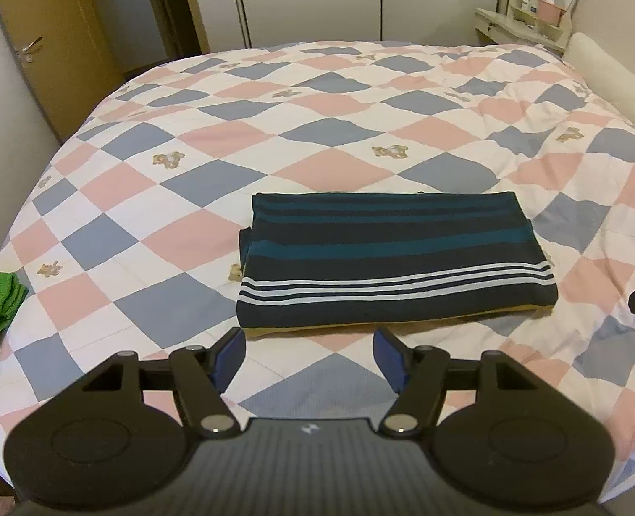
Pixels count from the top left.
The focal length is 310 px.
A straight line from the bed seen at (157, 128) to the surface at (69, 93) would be 59.0 in long.
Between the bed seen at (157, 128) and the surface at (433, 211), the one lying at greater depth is the bed seen at (157, 128).
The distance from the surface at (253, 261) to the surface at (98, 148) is 24.8 in.
